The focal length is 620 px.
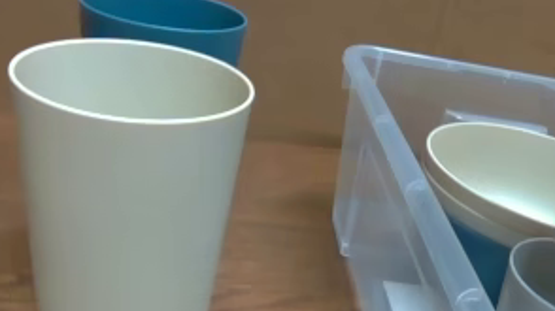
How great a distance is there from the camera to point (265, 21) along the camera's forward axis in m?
0.577

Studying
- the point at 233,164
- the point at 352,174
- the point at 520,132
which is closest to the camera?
the point at 233,164

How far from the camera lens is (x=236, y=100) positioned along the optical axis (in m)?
0.253

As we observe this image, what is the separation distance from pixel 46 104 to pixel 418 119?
0.338m

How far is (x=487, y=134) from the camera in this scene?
46.5 cm

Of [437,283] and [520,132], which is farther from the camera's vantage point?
[520,132]

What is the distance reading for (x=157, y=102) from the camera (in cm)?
27.6

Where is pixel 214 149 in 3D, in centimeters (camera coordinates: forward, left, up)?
(22.1, 2.2, 0.2)

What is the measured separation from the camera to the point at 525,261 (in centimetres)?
31.0

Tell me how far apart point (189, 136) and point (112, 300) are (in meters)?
0.076

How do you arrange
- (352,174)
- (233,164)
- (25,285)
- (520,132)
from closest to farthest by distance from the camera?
(233,164) → (25,285) → (352,174) → (520,132)

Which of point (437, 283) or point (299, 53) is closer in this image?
point (437, 283)

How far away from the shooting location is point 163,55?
0.276m

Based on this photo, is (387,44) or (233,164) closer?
(233,164)

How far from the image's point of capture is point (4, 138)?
0.540 meters

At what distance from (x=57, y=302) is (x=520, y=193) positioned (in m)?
0.350

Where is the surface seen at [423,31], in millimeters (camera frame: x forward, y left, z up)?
(591, -140, 118)

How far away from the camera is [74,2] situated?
21.97 inches

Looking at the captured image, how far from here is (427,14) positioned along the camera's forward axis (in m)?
0.584

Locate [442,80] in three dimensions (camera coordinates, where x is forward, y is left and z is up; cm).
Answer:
(48.0, -13.0, 5.8)

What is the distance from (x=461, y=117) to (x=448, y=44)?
136 millimetres

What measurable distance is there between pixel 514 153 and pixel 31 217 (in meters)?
0.361

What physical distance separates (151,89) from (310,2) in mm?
327
